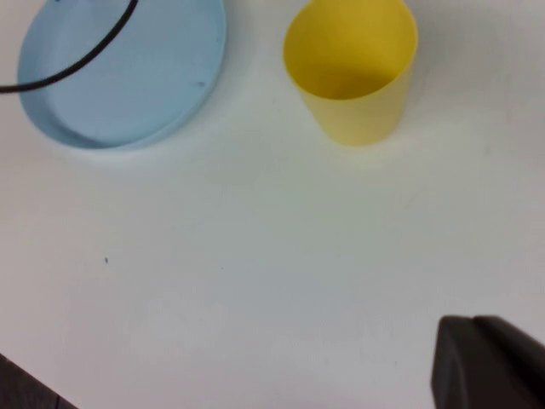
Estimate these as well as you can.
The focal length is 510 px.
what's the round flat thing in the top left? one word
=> Plate
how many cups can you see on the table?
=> Just one
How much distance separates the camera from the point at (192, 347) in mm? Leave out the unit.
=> 354
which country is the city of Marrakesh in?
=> Morocco
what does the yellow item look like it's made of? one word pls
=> Plastic
